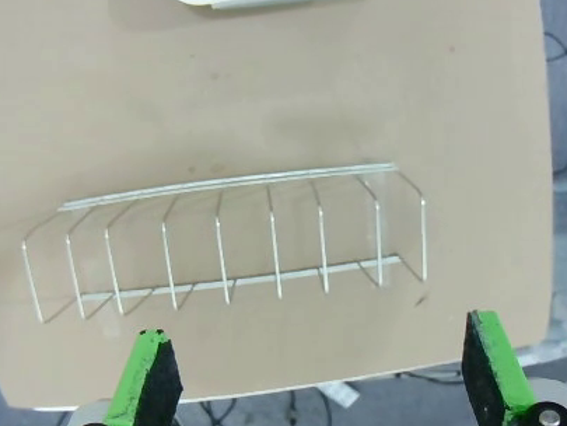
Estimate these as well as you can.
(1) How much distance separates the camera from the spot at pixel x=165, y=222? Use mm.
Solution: 442 millimetres.
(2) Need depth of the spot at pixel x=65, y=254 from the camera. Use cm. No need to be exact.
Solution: 45 centimetres.
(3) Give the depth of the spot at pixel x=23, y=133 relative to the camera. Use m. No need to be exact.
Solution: 0.42 metres.
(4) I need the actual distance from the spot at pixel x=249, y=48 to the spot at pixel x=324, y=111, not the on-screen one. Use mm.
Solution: 84 millimetres.
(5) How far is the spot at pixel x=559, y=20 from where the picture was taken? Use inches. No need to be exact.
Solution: 50 inches.
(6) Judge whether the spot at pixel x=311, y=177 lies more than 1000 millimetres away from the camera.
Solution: Nope.
